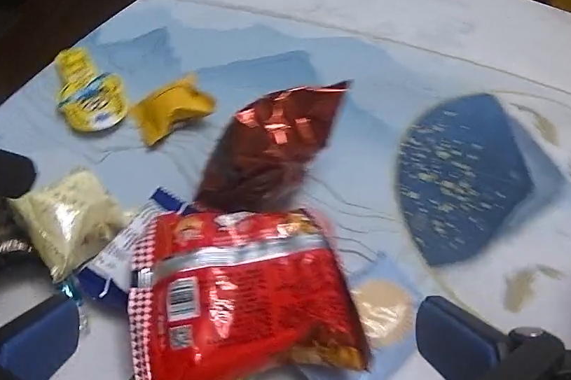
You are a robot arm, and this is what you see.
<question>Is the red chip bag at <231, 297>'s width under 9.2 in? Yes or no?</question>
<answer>Yes.</answer>
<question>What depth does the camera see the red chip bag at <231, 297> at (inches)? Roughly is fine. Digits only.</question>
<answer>9</answer>
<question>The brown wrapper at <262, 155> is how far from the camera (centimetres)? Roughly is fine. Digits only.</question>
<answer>27</answer>
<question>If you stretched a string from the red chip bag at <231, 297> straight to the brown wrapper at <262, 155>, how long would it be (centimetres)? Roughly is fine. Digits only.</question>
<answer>8</answer>
